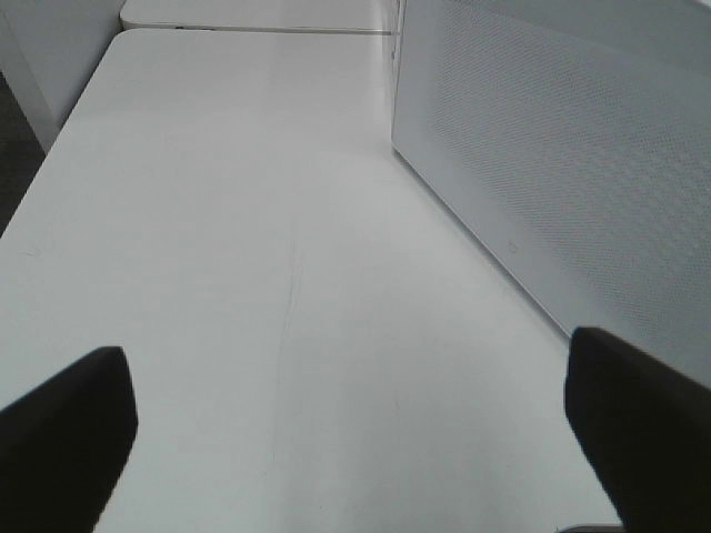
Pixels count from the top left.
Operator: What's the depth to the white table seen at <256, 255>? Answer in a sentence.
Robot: The depth of the white table seen at <256, 255> is 46.6 centimeters.
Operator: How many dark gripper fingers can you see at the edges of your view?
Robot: Two
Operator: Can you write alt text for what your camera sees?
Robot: A robot gripper's two dark fingers hover over an empty pale surface beside a grey textured panel.
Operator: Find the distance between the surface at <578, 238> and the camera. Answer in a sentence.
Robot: Relative to the camera, the surface at <578, 238> sits at a depth of 36.3 centimeters.
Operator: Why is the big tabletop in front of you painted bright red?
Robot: The tabletop isn't red; it's white.
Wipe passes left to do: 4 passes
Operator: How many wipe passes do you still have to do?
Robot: I have 4 wipe passes left to do.
